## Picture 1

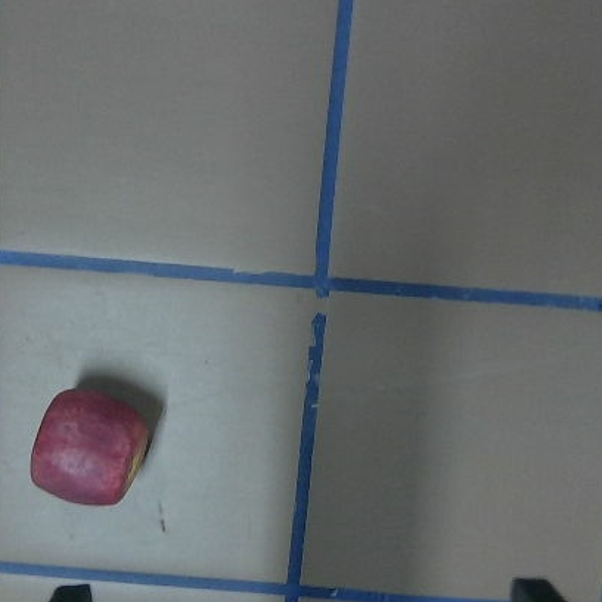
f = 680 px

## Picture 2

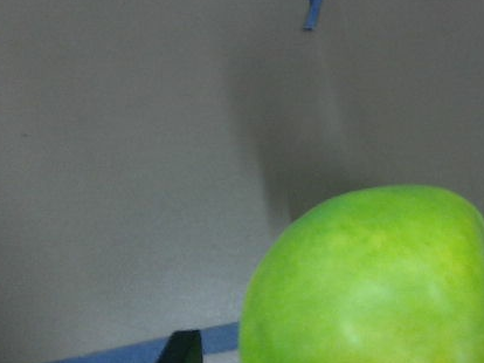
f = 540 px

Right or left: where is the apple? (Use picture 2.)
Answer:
right
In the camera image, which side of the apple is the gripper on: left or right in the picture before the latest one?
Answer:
right
